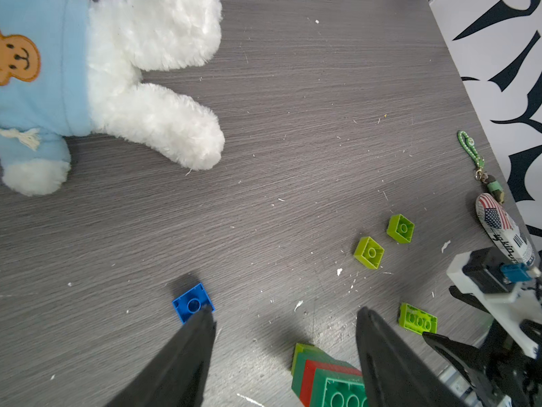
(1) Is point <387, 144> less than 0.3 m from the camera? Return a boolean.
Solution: false
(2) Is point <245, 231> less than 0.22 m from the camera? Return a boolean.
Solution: false
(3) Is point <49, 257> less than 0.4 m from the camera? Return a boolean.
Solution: true
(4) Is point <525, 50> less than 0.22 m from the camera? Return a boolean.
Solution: false
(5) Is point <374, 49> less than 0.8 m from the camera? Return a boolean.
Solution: true
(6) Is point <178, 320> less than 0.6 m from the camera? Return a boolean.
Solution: true
